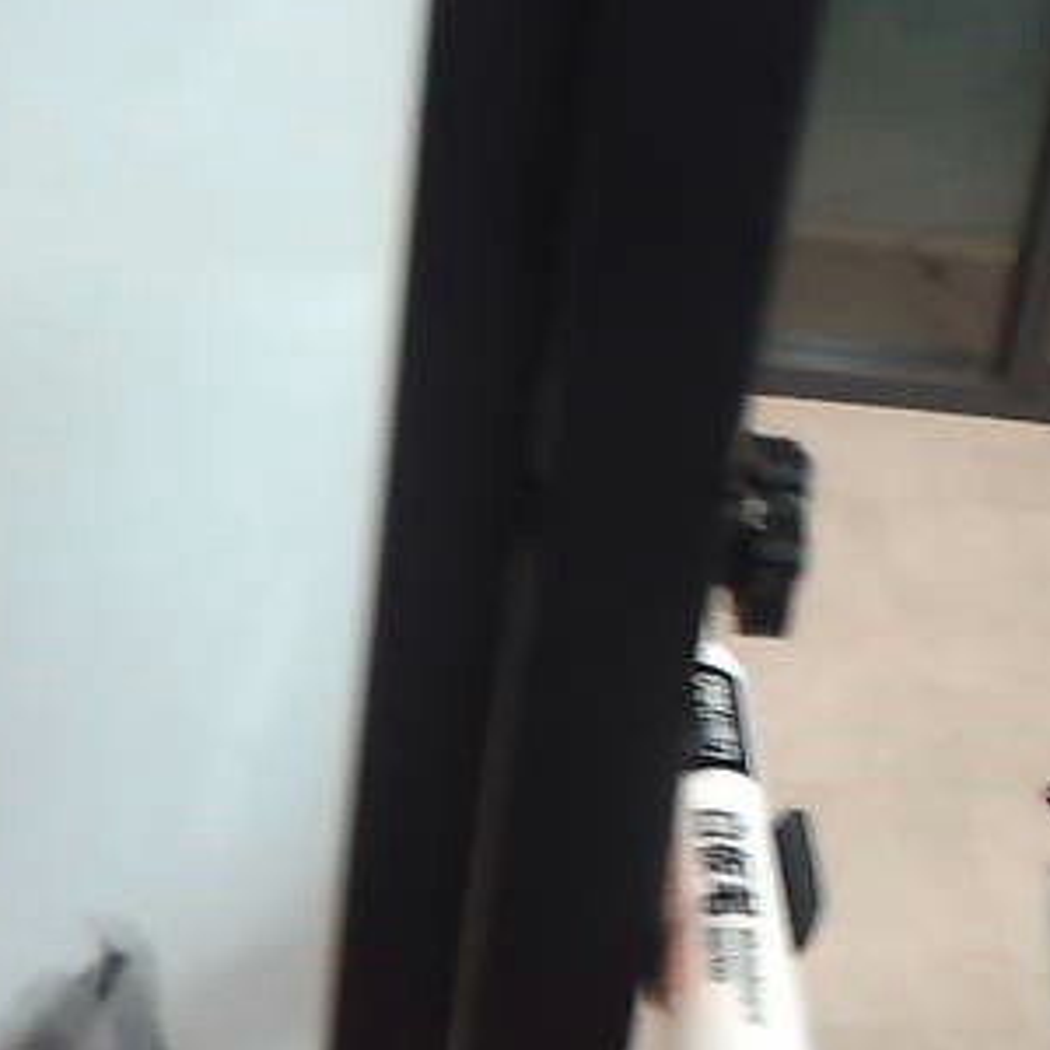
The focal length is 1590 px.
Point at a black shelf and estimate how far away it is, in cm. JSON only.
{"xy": [617, 568], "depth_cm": 16.8}
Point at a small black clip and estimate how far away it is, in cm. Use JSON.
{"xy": [768, 523], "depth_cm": 18.0}
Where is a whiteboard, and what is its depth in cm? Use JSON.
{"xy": [5, 218], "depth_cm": 16.1}
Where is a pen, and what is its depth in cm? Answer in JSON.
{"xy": [740, 950], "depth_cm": 18.5}
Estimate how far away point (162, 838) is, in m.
0.192
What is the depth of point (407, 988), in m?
0.199
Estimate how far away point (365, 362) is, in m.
0.171
